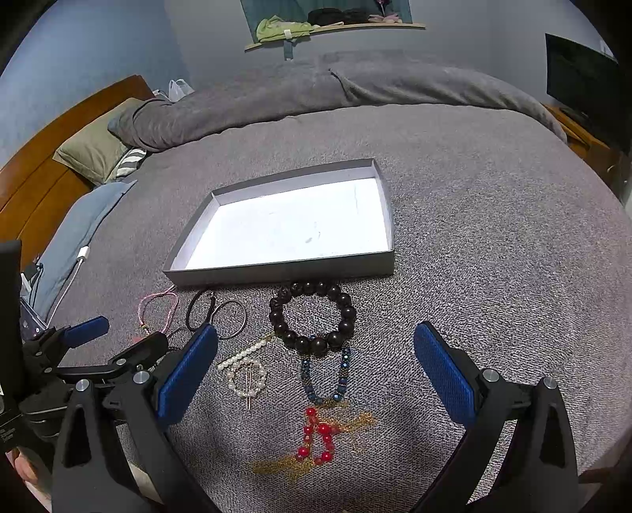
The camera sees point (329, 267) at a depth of 238 millimeters.
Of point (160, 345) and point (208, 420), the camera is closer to point (160, 345).
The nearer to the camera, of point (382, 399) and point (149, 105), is point (382, 399).
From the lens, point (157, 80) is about 1294 millimeters away.
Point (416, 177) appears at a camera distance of 340 millimeters.
